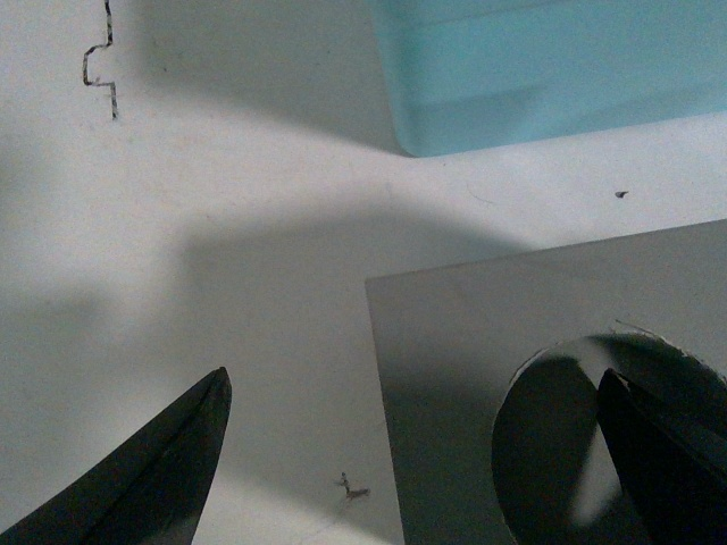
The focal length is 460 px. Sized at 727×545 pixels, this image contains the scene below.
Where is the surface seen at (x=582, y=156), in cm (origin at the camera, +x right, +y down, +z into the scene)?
(8.8, -5.0, 18.1)

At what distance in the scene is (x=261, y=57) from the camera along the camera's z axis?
0.663 ft

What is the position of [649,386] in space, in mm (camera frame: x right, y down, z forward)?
(64, 24, 101)

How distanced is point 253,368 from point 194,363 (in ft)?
0.080

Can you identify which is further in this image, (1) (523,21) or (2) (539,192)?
(2) (539,192)

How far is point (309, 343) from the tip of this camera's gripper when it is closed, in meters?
0.082

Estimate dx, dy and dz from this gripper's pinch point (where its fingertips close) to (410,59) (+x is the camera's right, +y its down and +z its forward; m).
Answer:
(0.003, -0.075, 0.009)

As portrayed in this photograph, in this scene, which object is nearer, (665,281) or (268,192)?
(665,281)

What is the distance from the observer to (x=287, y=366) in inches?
6.97

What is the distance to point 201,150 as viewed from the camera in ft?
0.644

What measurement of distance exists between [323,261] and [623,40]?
0.120 metres

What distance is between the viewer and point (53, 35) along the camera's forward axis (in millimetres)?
214

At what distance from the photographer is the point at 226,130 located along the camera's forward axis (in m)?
0.197

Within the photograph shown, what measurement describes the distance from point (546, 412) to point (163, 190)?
0.172 m

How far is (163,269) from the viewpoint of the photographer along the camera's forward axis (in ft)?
0.618

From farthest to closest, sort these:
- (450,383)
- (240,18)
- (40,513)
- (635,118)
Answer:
(240,18) > (635,118) > (450,383) > (40,513)

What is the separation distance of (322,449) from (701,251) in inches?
5.31

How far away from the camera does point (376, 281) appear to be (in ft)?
0.321

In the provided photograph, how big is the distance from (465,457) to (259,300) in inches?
4.54

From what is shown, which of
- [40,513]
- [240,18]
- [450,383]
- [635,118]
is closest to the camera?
[40,513]

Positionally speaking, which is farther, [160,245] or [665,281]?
[160,245]

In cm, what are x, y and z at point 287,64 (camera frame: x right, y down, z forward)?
(-3.3, -9.6, 20.0)

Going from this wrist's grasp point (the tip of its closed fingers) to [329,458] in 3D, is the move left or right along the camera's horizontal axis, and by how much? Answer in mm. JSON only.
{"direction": "left", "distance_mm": 21}

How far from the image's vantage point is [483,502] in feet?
0.287

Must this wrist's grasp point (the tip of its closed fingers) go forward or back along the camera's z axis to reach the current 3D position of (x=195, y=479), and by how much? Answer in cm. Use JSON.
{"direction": "back", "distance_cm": 1.8}

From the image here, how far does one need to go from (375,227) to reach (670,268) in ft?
0.361

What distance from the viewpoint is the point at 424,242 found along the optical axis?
181 mm
